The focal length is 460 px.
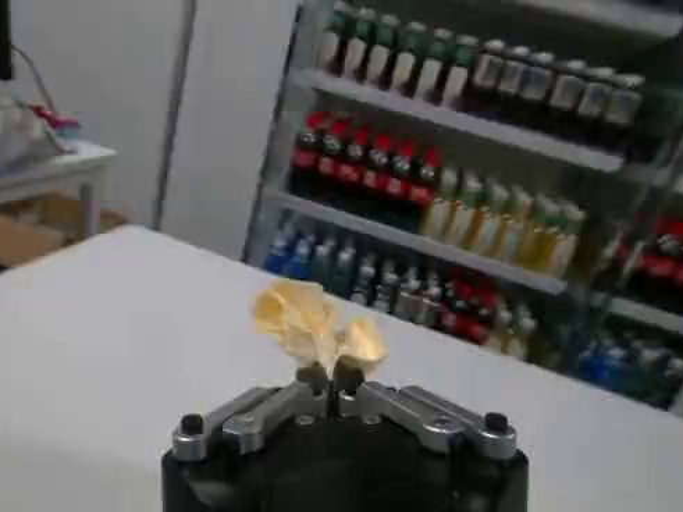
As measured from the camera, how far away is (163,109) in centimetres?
195.7

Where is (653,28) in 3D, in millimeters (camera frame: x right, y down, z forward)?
(781, -573, 1231)

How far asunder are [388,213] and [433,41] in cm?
48.7

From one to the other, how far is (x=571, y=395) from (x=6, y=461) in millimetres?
611

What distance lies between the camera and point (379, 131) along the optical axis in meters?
1.540

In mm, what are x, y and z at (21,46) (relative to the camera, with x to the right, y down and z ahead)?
(-1460, -956, 1969)

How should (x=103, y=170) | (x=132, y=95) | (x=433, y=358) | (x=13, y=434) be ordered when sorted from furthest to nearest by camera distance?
(x=132, y=95)
(x=103, y=170)
(x=433, y=358)
(x=13, y=434)

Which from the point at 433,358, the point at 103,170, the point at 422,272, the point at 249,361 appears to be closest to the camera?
the point at 249,361

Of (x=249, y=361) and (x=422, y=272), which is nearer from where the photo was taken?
(x=249, y=361)

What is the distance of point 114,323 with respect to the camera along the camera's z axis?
454 millimetres

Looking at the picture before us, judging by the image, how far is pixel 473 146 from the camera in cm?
159.7

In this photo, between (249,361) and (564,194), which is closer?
(249,361)

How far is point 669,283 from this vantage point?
135.8 centimetres

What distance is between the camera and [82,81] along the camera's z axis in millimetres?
1973

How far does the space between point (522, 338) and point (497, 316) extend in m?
0.102

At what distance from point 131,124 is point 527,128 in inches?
63.94

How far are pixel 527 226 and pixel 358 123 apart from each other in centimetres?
65.0

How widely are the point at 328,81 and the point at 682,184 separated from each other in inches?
37.82

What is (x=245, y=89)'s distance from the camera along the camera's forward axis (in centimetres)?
189.5

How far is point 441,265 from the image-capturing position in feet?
5.126

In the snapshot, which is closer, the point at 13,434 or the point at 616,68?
the point at 13,434

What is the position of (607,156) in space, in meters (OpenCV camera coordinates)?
(0.706, -0.266, 1.290)

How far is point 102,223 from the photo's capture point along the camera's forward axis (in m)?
2.058
